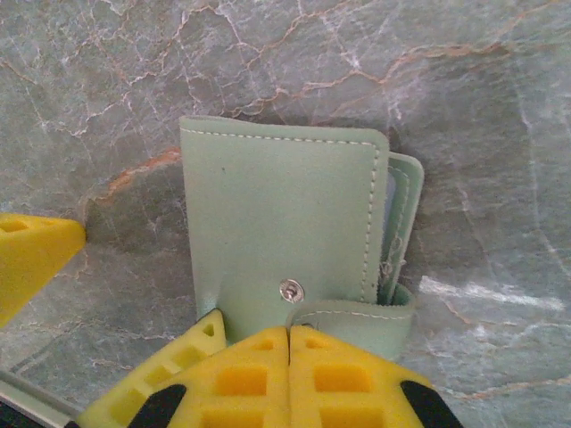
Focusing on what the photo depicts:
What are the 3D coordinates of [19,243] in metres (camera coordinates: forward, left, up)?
(0.156, 0.122, -0.015)

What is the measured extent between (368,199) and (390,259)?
0.93 inches

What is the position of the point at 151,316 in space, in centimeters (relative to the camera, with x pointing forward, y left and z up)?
(18.2, 7.2, -5.5)

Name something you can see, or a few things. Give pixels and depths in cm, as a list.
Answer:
- bare metal snap stud (291, 290): 11.3 cm
- card holder (277, 223): 10.7 cm

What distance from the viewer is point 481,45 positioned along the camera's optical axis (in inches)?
3.41

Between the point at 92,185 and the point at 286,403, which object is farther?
the point at 92,185

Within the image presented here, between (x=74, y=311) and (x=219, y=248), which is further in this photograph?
(x=74, y=311)

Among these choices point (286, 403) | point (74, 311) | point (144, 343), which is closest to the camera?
point (286, 403)

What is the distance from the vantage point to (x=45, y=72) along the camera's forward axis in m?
0.161

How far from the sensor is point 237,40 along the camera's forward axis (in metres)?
0.115

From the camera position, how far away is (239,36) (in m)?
0.114

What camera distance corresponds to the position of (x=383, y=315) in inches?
3.92

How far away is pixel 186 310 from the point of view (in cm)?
16.8

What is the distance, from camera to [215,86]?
123mm

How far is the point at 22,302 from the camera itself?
0.558 ft

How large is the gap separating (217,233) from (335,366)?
6.4cm

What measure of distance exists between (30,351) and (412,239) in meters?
0.300

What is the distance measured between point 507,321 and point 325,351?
0.065m
